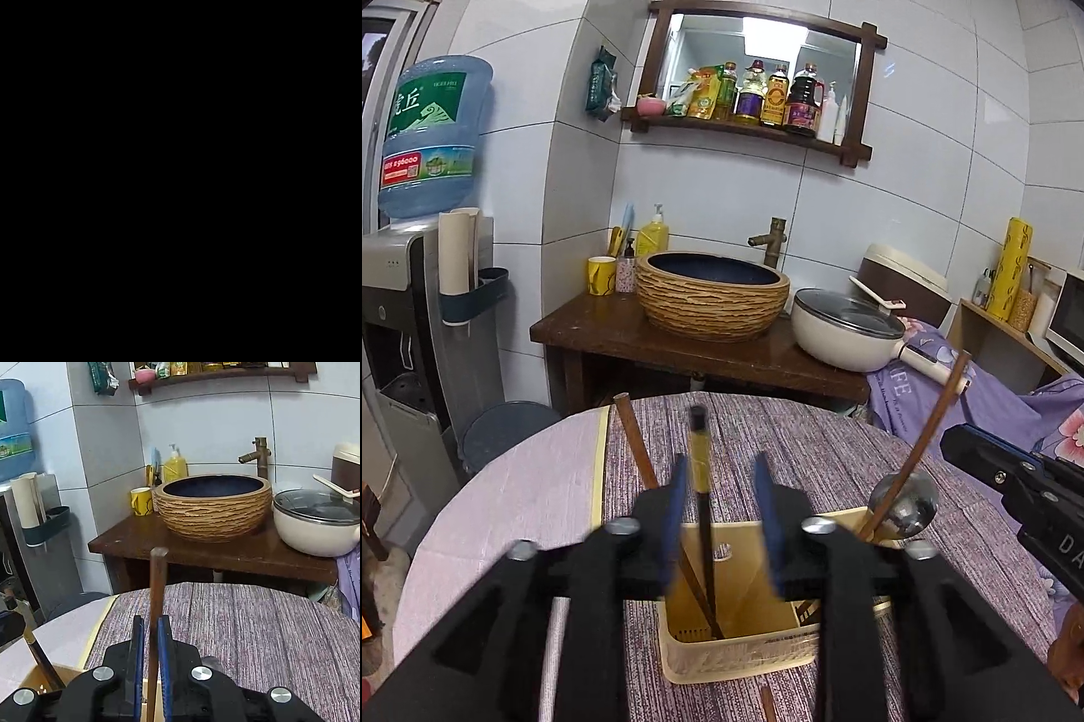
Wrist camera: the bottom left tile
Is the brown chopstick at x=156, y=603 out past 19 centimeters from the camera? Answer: No.
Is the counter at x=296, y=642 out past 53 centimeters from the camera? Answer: No.
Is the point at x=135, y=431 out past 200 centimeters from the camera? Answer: No.
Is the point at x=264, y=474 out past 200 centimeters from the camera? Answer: No.
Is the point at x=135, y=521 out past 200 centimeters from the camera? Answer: No.
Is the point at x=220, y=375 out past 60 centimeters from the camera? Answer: Yes.
